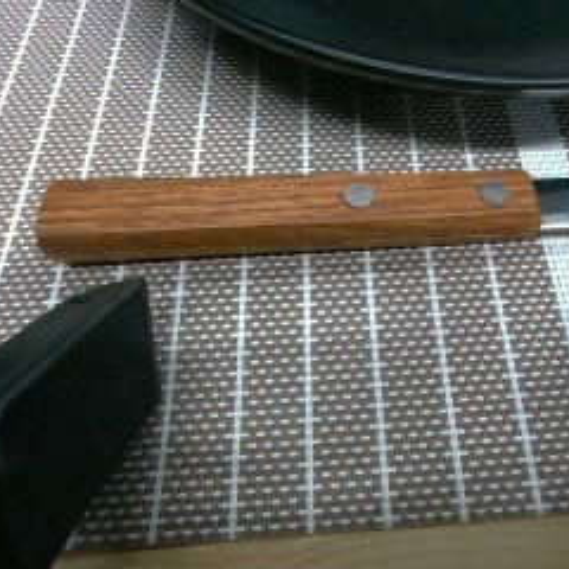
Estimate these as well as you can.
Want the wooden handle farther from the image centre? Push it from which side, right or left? Right
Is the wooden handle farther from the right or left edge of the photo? Right
